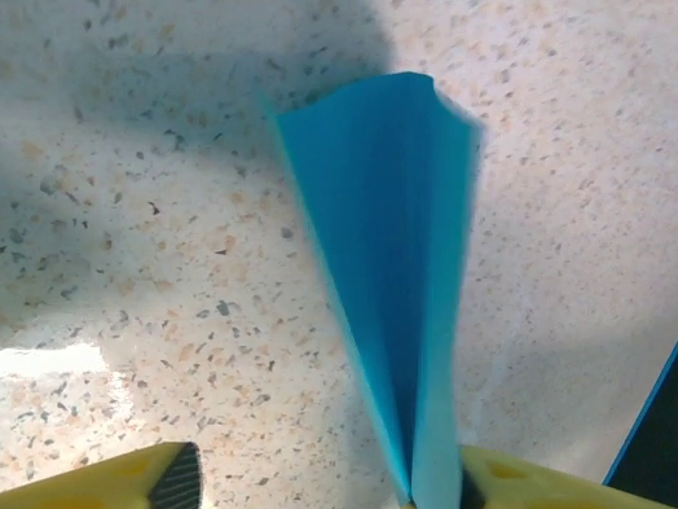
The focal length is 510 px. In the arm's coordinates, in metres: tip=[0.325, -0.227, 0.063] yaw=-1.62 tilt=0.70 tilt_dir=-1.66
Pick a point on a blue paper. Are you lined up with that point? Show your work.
Blue paper: pixel (382, 159)
Where the gripper would land if lowered straight down: (182, 339)
Error right in the picture ≈ 0.059 m
Error up in the picture ≈ 0.038 m
Picture right, in the arm's axes = (cos(yaw), sin(yaw)) = (cos(-1.62), sin(-1.62)) = (-0.049, -0.999)
Picture up, in the arm's axes = (-sin(yaw), cos(yaw)) = (0.999, -0.049)
Move = error right × picture right + error up × picture up = 0.059 × (-0.049, -0.999) + 0.038 × (0.999, -0.049) = (0.035, -0.061) m
Goal = tip + move = (0.325, -0.227) + (0.035, -0.061) = (0.360, -0.288) m
Distance to move = √(0.035² + (-0.061)²) = 0.070 m
Lined up (within 0.02 m)? 0.070 ≥ 0.02, so no
